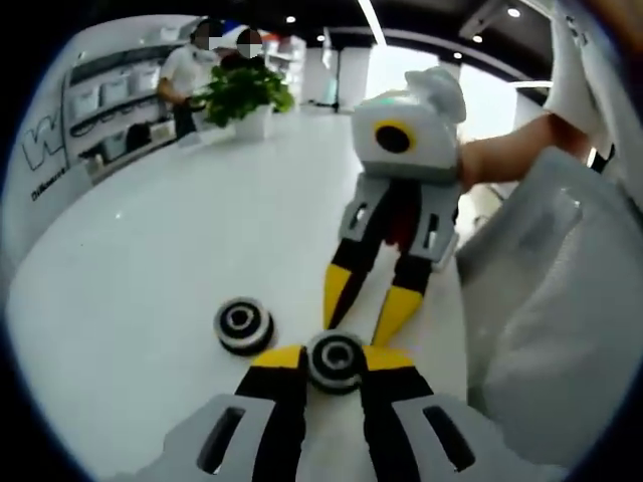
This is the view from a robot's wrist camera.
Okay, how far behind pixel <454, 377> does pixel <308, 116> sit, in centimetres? approximately 124.9cm
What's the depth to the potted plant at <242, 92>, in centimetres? approximately 51.3cm
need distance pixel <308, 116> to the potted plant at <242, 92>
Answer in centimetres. approximately 98.0cm
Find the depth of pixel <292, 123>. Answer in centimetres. approximately 104.6cm
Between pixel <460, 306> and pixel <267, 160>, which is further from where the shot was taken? pixel <267, 160>
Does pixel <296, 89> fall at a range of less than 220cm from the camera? nope
